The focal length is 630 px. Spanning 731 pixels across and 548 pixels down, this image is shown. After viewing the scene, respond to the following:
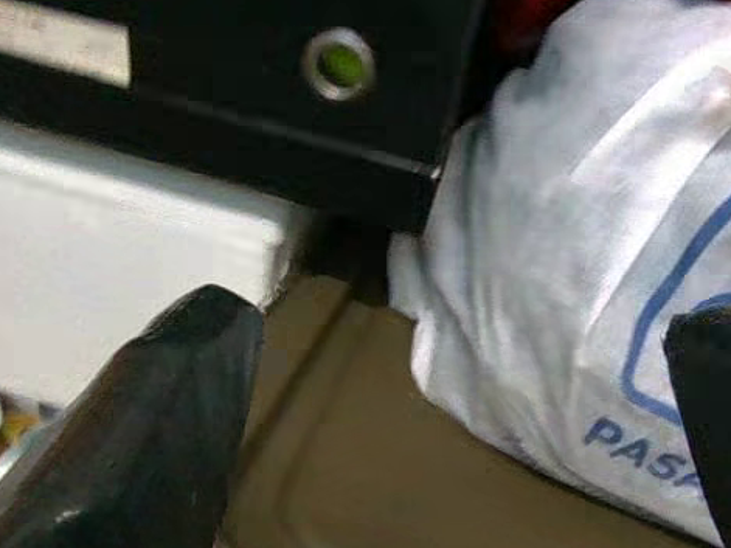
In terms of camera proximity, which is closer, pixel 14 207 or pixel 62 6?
pixel 62 6

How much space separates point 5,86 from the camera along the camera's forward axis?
28.5 centimetres

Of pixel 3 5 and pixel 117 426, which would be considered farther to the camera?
pixel 3 5

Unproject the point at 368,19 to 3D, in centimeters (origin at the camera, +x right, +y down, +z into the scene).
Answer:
(0.2, -9.6, 23.9)

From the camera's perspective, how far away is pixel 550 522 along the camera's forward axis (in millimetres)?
269

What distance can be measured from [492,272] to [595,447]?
91 mm

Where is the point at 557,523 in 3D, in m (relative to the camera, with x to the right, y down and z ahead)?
(0.086, 0.111, 0.269)

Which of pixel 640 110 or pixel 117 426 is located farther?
pixel 640 110

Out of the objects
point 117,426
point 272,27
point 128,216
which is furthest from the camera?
point 128,216

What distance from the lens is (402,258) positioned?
1.169 ft

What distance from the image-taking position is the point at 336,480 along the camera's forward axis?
255 millimetres

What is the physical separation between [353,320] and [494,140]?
0.398ft

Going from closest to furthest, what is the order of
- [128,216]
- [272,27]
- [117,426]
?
[117,426]
[272,27]
[128,216]

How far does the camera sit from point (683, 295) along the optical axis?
0.787ft

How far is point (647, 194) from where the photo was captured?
0.247m

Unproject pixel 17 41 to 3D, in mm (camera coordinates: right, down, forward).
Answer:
(-144, -97, 274)

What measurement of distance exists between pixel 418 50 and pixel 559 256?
0.336ft

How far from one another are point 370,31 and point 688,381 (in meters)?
0.191

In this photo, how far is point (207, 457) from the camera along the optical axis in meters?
0.077

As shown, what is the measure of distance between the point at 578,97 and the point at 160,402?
0.281 metres

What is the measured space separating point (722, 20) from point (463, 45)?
0.143 m

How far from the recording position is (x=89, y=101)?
280 mm

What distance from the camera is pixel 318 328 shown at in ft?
1.065
